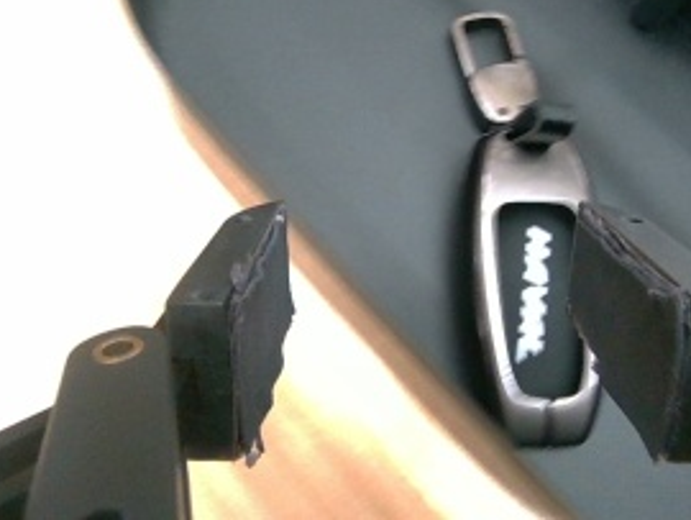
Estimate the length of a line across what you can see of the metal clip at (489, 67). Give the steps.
Physical size ≈ 2.1 cm
Endpoints: (467, 76), (522, 54)
Size in pixels = √((522 - 467)² + (76 - 54)²) = 59 px
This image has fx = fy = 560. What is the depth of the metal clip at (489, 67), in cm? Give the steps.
Distance from the camera = focal length × physical size / size in pixels = 560 × 2.1 / 59 = 19.9 cm
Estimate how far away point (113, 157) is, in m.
0.17
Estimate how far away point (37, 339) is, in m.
0.15
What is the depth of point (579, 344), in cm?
14.5
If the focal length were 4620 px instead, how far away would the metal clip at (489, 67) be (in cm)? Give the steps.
Distance from the camera = focal length × physical size / size in pixels = 4620 × 2.1 / 59 = 164.4 cm
